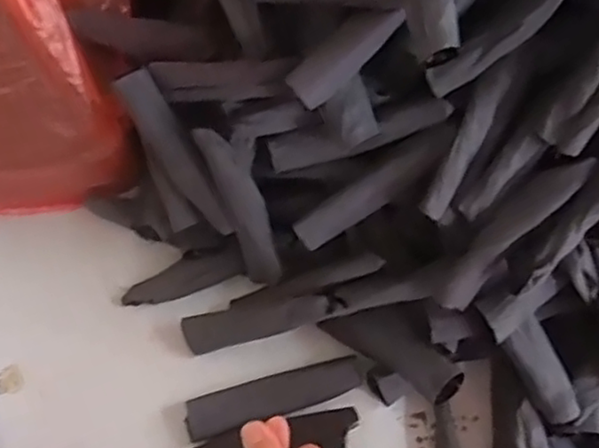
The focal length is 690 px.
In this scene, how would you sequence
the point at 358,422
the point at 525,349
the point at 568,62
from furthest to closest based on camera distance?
the point at 358,422 > the point at 525,349 > the point at 568,62

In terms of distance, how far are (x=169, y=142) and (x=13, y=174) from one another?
0.15 m

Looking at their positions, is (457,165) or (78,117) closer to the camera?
(457,165)

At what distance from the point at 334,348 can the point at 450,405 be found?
0.11m

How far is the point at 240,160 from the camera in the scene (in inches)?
22.54

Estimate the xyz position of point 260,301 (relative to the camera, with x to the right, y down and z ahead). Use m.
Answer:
(-0.034, 0.068, 0.604)

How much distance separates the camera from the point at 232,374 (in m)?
0.60

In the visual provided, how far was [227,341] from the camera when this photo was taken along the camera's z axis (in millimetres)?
597

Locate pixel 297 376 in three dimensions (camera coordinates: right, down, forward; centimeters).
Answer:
(-0.2, 13.2, 59.5)

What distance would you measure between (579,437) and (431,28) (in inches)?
13.97

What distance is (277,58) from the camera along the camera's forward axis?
1.770ft

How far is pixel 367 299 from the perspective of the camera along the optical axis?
1.864 ft

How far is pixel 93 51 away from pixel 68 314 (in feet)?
0.78

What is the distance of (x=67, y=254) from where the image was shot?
0.65m

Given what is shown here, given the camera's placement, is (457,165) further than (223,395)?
No

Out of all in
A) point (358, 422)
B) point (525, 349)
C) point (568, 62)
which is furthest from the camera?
point (358, 422)

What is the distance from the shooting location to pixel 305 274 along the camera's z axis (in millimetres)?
598

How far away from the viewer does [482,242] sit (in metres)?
0.51

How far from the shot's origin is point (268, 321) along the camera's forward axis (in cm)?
58.7

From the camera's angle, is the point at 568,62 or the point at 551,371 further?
the point at 551,371

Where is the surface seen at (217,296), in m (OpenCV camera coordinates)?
(-0.074, 0.066, 0.625)

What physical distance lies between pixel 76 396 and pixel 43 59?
0.941ft

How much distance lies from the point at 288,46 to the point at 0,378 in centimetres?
37.9
